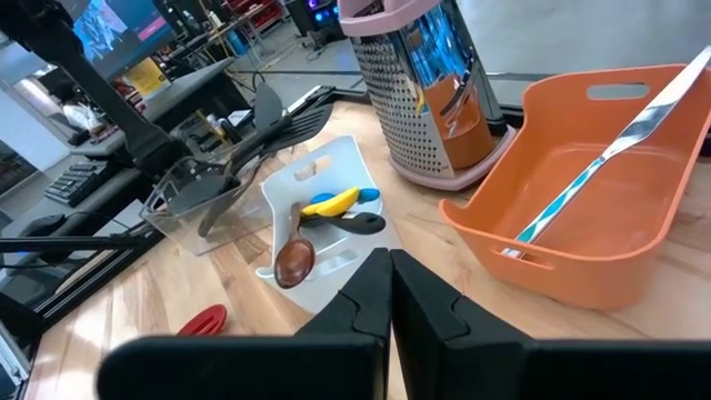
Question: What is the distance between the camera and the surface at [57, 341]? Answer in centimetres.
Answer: About 60.8 centimetres

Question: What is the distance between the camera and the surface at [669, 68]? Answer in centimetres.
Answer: About 28.9 centimetres

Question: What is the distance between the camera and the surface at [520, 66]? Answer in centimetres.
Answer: About 233.0 centimetres

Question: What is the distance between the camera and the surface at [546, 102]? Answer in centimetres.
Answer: About 35.9 centimetres

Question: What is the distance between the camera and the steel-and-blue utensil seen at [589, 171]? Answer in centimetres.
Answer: About 29.5 centimetres

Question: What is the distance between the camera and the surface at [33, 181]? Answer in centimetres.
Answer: About 454.6 centimetres

